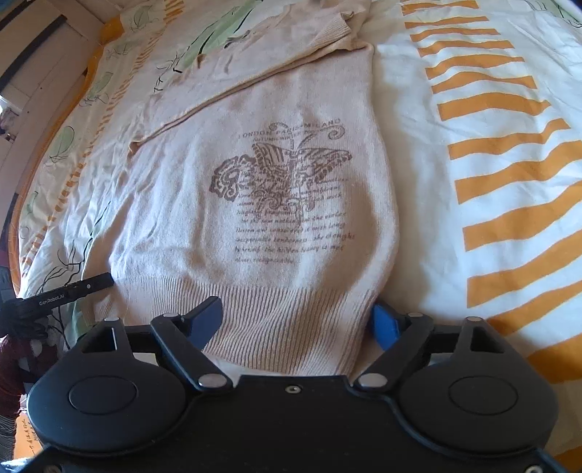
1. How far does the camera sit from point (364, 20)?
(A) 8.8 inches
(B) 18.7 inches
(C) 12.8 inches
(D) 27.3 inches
(A)
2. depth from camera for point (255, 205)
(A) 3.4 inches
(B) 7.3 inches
(B)
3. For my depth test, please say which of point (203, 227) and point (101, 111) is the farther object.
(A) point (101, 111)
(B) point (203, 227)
(A)
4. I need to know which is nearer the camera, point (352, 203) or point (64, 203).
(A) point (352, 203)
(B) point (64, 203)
(A)
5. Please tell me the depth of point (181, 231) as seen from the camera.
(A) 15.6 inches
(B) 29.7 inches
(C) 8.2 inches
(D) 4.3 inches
(C)
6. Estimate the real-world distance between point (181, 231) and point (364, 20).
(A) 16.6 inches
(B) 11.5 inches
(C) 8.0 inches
(B)
